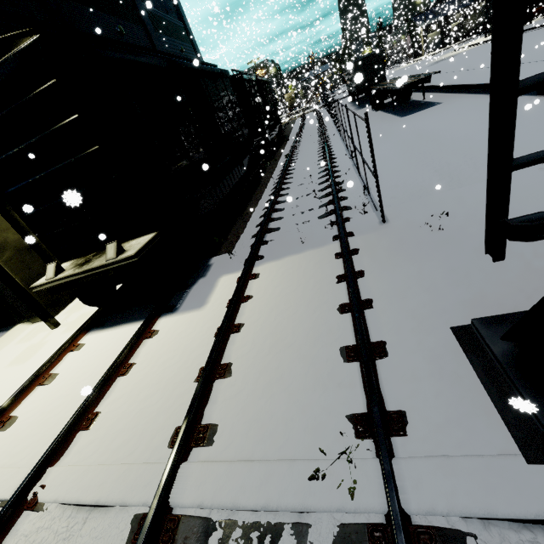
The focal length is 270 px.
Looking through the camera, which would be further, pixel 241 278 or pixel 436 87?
pixel 436 87

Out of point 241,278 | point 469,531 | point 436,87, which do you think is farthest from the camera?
point 436,87

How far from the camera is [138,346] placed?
5.03m

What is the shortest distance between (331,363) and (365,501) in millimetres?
1348

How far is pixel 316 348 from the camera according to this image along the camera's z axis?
353 centimetres

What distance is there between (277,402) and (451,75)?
26.8 m

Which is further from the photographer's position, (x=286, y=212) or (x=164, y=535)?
(x=286, y=212)

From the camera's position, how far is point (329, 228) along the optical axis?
6305 millimetres

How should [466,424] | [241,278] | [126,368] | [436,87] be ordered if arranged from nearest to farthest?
[466,424], [126,368], [241,278], [436,87]

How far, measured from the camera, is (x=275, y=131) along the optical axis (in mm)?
23297

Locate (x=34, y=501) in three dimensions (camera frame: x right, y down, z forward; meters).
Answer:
(-2.74, 2.64, 3.13)

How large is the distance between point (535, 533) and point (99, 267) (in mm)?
6398

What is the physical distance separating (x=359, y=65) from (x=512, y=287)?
29327 millimetres

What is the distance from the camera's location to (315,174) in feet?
35.7

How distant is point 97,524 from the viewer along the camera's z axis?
9.14 ft

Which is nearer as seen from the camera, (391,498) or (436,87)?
(391,498)

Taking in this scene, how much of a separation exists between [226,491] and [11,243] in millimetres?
8780

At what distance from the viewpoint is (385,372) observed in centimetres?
291

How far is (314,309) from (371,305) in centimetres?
83

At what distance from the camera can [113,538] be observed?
2594 millimetres

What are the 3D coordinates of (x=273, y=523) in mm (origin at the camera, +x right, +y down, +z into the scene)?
(11, 2085, 2258)

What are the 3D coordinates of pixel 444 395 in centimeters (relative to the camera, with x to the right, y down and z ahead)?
(161, 115, 253)

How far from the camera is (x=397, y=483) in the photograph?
6.91 feet
